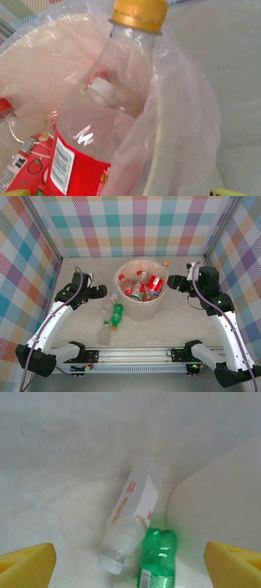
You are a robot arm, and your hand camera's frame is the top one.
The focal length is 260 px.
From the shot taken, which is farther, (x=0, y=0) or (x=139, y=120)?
(x=0, y=0)

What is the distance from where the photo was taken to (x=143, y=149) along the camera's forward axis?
138 mm

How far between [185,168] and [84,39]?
0.18 m

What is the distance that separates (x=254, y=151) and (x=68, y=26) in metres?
0.32

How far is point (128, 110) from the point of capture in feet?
0.53

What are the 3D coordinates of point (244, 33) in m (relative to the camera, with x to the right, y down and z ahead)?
(0.216, -0.122, 0.508)

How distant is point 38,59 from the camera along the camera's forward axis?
30.0 centimetres

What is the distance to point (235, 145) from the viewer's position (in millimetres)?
418

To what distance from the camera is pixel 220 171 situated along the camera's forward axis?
1.340 ft

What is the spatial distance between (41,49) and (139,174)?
0.691 feet

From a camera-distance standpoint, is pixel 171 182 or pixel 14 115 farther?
pixel 14 115

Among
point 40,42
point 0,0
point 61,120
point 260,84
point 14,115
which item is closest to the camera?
point 61,120

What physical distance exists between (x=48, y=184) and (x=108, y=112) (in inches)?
2.81

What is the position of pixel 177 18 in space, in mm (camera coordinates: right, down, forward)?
(108, -184, 614)

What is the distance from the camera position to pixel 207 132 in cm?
17.1

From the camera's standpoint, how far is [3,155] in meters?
0.31

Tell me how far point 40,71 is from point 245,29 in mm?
397

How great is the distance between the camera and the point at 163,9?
0.14 metres

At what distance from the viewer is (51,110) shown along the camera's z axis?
34.4cm

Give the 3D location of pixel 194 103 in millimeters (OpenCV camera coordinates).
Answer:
(39, 3, 164)

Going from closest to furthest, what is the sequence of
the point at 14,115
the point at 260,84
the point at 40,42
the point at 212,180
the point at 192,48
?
1. the point at 40,42
2. the point at 14,115
3. the point at 212,180
4. the point at 260,84
5. the point at 192,48

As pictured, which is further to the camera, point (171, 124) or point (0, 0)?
point (0, 0)

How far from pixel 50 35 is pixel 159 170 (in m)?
0.20
